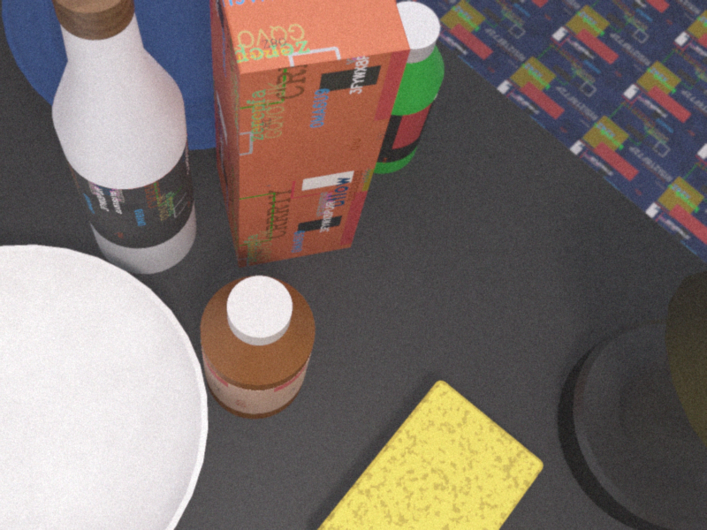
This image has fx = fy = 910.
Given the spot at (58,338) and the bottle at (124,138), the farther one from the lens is the spot at (58,338).
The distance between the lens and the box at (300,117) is 398 mm.
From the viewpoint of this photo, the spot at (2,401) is 500 mm away.
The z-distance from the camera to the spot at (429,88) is 506 mm.
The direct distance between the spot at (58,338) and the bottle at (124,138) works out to 162 mm.
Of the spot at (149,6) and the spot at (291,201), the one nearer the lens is the spot at (291,201).
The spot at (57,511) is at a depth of 483 mm.
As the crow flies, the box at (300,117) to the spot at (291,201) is 86 mm.
